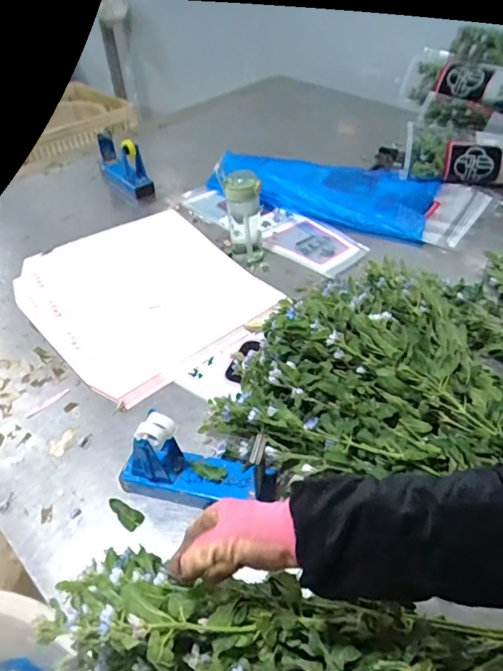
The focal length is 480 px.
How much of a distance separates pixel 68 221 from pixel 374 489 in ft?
3.25

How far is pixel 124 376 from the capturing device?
775mm

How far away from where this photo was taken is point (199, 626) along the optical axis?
0.43 meters

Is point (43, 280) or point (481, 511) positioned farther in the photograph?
point (43, 280)

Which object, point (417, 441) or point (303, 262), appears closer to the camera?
point (417, 441)

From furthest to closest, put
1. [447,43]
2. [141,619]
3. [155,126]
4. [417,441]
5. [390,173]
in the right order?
1. [155,126]
2. [390,173]
3. [447,43]
4. [417,441]
5. [141,619]

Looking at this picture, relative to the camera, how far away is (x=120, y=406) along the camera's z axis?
0.73 meters

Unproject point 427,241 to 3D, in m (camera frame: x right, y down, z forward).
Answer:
(0.322, -0.173, 0.874)

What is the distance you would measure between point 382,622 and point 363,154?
0.95 metres

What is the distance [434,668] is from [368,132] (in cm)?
95.7

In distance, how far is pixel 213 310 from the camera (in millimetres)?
876

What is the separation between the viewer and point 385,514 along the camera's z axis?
35.5cm

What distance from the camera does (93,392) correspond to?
2.466 feet

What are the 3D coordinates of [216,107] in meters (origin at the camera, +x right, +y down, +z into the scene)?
(-0.096, -0.632, 1.320)

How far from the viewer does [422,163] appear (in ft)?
3.03

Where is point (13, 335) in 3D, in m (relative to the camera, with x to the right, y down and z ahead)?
(-0.430, -0.001, 0.864)

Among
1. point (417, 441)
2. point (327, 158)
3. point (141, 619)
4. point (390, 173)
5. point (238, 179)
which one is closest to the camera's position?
point (141, 619)

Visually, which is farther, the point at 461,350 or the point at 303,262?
the point at 303,262

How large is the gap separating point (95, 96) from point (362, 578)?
2.55 metres

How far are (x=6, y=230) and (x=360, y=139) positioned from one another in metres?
0.83

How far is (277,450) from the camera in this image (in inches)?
24.05

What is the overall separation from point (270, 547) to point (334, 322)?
0.40m

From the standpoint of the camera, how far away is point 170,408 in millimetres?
742
